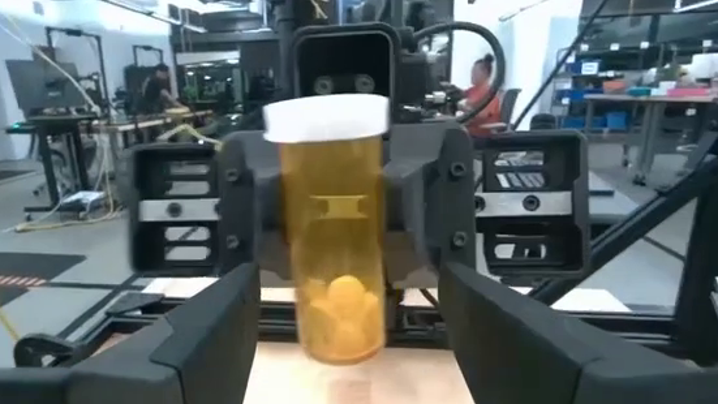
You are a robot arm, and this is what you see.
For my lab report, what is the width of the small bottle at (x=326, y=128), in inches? 0.9 in
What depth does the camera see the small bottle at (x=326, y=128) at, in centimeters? 8.3 cm
